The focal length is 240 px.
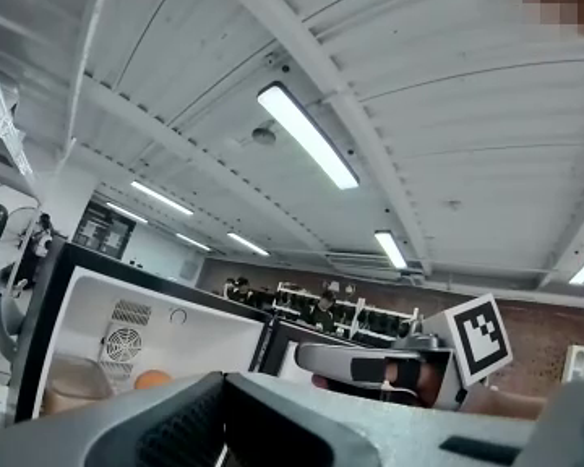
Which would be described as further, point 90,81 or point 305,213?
point 305,213

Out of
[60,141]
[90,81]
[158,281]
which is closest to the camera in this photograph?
[158,281]

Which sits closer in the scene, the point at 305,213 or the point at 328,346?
the point at 328,346

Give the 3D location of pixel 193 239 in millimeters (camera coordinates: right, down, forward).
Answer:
(-1859, 92, 4423)

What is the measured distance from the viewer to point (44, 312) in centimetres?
17.1

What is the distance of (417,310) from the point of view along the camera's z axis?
397.8cm

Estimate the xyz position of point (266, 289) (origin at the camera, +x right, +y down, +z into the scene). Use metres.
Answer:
(-0.470, 1.103, 4.764)

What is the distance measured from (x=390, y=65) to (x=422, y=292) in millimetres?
3994

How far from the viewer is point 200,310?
359 mm

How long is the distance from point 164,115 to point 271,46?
153.0cm

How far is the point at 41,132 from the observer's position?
39.43 inches

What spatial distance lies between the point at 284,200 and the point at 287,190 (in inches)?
12.53

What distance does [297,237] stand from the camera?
175.92 inches

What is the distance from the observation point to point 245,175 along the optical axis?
10.857 feet

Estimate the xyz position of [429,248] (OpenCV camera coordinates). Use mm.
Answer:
(2166, 212, 3856)

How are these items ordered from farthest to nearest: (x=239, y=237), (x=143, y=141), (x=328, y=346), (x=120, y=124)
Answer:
(x=239, y=237) > (x=143, y=141) > (x=120, y=124) > (x=328, y=346)

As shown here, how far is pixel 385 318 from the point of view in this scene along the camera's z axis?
4119 millimetres

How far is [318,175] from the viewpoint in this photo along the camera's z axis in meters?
2.915

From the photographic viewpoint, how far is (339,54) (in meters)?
1.488

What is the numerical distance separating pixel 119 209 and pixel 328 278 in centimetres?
427.4

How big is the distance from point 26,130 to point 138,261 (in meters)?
3.140

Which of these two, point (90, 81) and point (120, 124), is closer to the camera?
point (90, 81)

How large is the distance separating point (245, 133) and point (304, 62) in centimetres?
122.5
